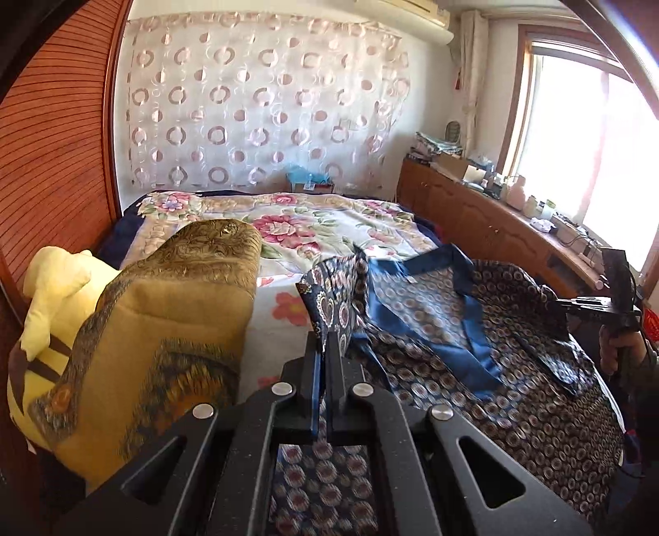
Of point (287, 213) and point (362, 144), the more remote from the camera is point (362, 144).
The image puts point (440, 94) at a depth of 163 cm.
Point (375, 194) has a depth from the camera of 209 cm.
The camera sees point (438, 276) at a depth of 38 cm.
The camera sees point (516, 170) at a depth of 137 cm.
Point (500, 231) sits 122 cm from the camera.
